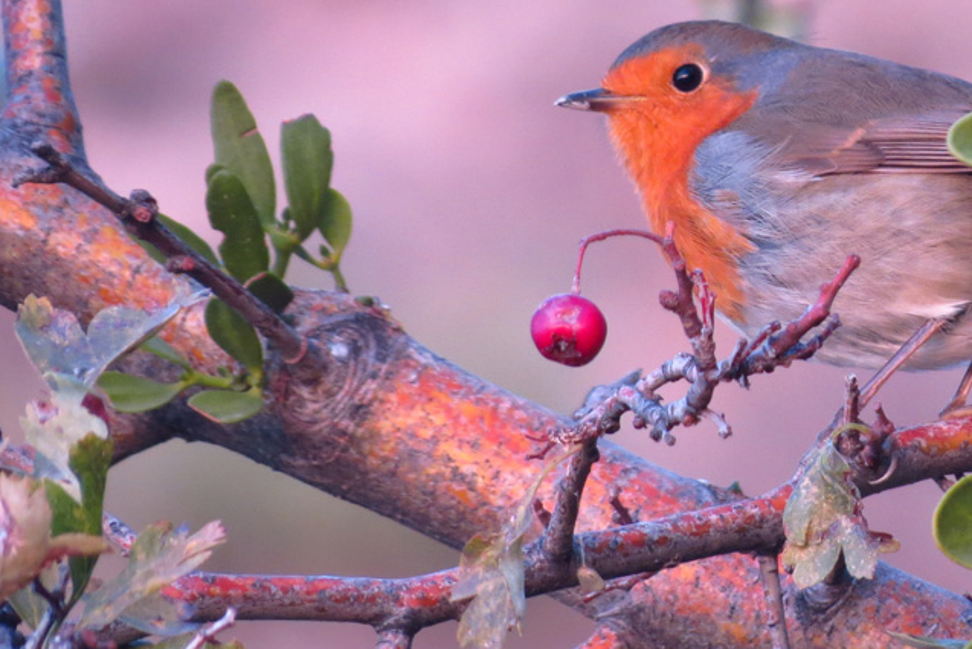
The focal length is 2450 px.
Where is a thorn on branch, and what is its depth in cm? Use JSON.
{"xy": [180, 258], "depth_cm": 40.9}
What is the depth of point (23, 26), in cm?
52.5
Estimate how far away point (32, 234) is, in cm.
50.1
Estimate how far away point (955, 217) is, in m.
0.639
